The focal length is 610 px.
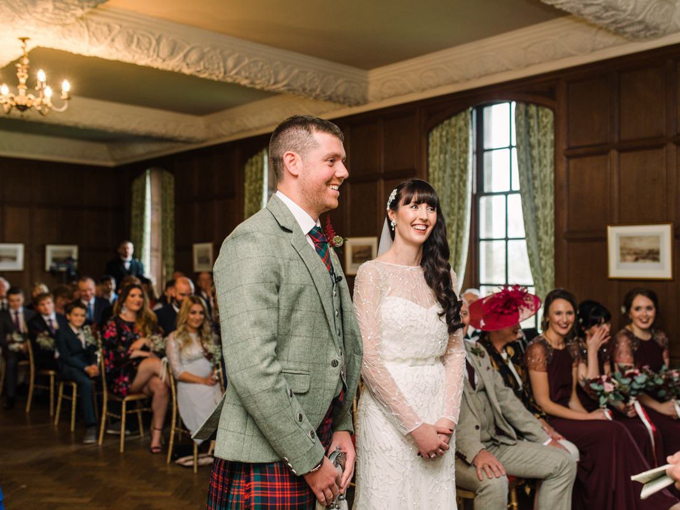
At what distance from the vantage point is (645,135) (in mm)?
5551

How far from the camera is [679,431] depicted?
4315 mm

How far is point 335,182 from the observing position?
1.87 meters

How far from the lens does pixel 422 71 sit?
7241 millimetres

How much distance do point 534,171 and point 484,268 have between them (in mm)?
1293

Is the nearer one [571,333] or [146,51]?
[571,333]

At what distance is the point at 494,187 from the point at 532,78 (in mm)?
1269

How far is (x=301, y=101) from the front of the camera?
28.4 feet

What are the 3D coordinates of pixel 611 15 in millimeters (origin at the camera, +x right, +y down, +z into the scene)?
(2199, -1939, 4902)

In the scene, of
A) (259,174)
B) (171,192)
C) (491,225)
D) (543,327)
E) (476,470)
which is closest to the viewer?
(476,470)

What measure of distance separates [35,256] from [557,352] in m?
10.5

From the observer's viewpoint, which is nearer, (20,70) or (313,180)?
(313,180)

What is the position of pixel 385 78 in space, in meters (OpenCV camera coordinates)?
(0.57, -2.21, 7.65)

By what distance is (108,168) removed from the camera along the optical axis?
1274 cm

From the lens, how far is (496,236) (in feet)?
23.1

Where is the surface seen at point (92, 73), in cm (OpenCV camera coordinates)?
(-317, -233, 789)

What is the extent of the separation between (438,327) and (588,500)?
6.08 ft

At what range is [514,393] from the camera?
381cm

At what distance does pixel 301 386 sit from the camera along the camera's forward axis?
1.72 metres

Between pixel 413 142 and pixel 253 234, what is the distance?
6.07 metres

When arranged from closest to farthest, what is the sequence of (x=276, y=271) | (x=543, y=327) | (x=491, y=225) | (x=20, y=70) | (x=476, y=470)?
(x=276, y=271), (x=476, y=470), (x=543, y=327), (x=20, y=70), (x=491, y=225)

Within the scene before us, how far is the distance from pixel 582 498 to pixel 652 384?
104cm

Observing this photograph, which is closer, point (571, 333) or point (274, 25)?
point (571, 333)
